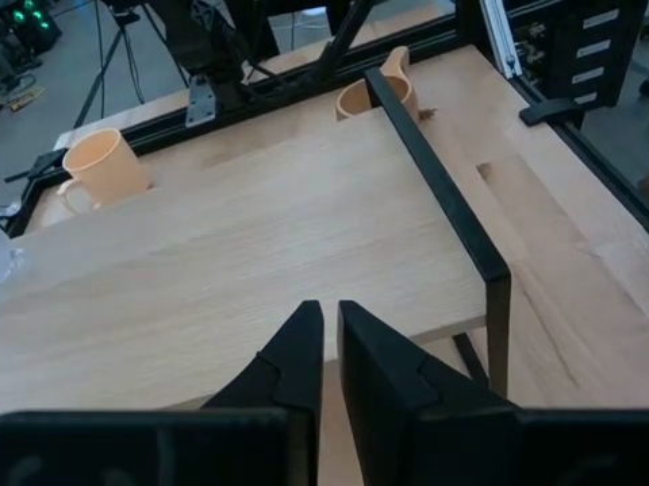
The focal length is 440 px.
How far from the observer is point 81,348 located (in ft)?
0.852

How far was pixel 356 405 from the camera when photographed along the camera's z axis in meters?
0.087

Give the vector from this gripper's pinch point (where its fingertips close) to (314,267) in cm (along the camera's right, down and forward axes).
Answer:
(-0.8, -0.5, 14.7)

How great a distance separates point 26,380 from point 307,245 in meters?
0.194

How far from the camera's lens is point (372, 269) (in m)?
0.246

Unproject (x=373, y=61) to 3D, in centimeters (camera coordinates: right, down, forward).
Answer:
(7.2, -27.0, 65.7)

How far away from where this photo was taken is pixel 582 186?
1.423 ft

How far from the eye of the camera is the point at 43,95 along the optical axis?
131.98 inches

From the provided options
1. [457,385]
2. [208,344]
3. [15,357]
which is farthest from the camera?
[15,357]

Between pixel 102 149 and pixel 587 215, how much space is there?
57.6cm

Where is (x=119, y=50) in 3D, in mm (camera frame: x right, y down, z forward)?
(-1738, -1633, 3568)

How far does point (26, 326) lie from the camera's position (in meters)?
0.286

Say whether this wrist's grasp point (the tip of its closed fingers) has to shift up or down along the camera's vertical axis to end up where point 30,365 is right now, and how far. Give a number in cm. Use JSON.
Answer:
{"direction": "down", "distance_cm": 5.8}

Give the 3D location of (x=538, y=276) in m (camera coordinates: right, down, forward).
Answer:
(0.180, 0.028, 0.383)

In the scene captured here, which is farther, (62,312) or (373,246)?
(62,312)

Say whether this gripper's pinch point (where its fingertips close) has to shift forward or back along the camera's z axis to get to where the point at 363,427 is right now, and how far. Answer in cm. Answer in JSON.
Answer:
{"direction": "back", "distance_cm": 2.7}

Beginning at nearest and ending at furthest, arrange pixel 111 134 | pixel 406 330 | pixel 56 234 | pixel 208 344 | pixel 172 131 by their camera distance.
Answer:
pixel 406 330 < pixel 208 344 < pixel 56 234 < pixel 111 134 < pixel 172 131

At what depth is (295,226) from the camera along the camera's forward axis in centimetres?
28.4

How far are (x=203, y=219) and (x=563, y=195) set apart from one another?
1.108ft

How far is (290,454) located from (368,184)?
0.865 feet

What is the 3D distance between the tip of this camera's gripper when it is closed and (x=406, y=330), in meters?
0.116

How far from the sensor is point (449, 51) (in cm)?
64.7

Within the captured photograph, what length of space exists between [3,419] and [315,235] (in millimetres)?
242

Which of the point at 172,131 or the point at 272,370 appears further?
the point at 172,131

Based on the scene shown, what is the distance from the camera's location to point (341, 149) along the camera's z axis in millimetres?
324

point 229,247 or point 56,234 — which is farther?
point 56,234

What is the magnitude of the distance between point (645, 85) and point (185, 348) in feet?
6.405
